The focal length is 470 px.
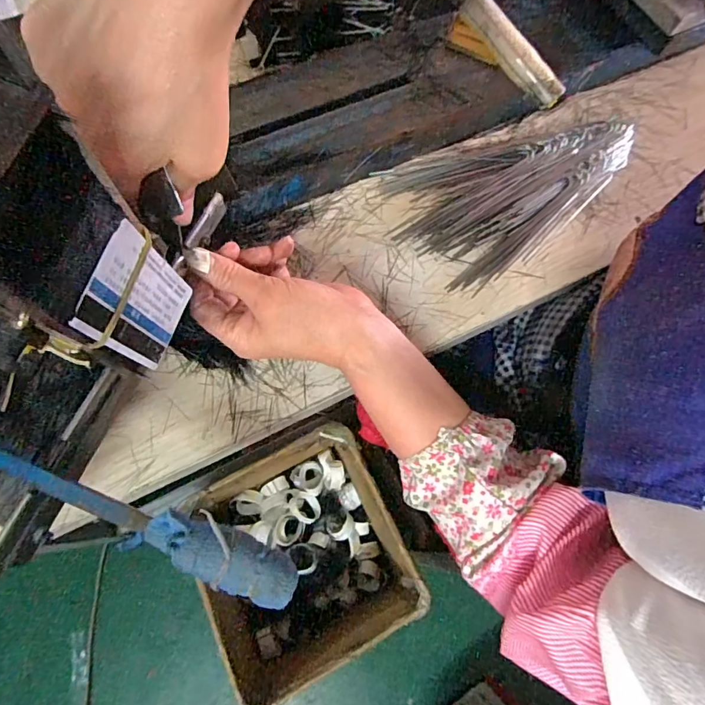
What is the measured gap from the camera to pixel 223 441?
33.1 centimetres

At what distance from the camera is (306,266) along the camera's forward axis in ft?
1.242

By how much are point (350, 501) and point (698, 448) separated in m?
0.737

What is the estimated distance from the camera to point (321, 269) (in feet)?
1.246

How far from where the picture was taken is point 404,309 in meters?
0.375

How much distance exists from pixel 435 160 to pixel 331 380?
0.214m

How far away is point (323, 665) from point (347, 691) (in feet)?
1.018

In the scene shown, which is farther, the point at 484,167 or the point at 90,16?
the point at 484,167

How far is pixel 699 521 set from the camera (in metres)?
0.193

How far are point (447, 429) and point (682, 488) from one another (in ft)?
0.408

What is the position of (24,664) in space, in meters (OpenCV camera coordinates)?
(-0.574, 0.543, 0.796)

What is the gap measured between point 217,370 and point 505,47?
0.286 meters

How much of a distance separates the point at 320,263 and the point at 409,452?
0.168 meters

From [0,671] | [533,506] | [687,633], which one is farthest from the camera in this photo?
[0,671]

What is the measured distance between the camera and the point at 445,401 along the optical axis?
31.8 cm

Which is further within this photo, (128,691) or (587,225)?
(128,691)

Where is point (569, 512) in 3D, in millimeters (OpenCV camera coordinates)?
(127, 94, 287)

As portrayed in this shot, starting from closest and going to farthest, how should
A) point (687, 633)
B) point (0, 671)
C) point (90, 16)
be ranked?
point (90, 16), point (687, 633), point (0, 671)

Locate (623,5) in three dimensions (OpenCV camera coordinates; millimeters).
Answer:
(235, -303, 418)

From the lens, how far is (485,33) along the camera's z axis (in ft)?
0.948

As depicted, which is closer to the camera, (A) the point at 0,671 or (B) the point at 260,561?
(B) the point at 260,561

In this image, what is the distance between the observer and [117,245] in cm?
20.6

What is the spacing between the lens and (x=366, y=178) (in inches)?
15.98
